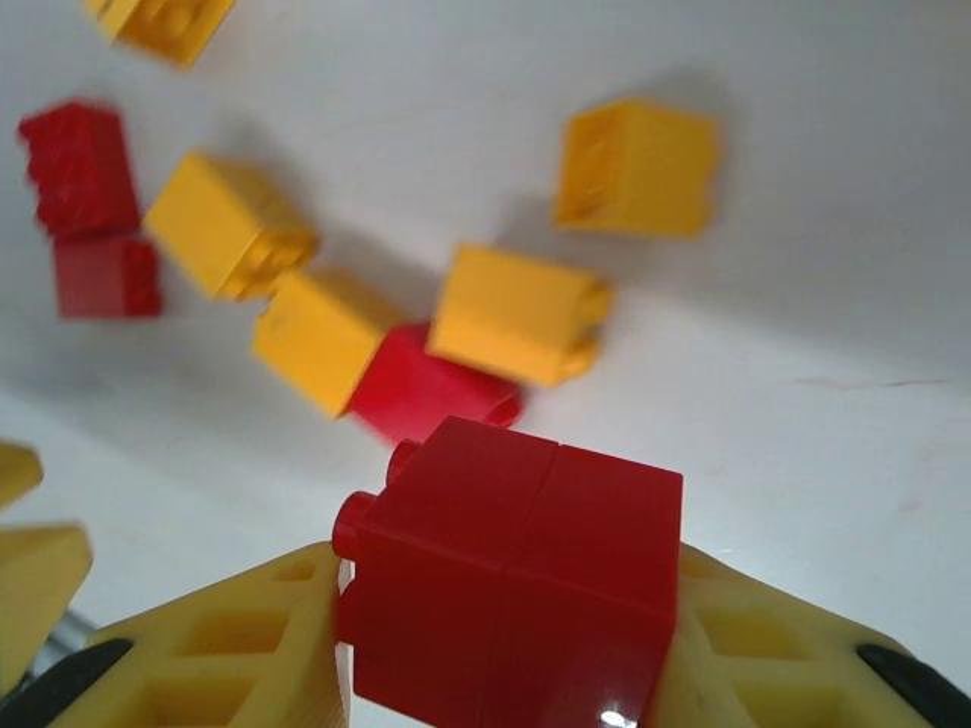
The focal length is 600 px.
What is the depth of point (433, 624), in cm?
7.6
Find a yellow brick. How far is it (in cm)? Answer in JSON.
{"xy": [518, 317], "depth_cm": 16.0}
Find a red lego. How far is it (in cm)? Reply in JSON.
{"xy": [79, 173], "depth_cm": 22.3}
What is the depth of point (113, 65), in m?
0.236
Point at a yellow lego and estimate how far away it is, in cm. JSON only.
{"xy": [639, 158], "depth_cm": 14.7}
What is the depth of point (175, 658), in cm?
6.0
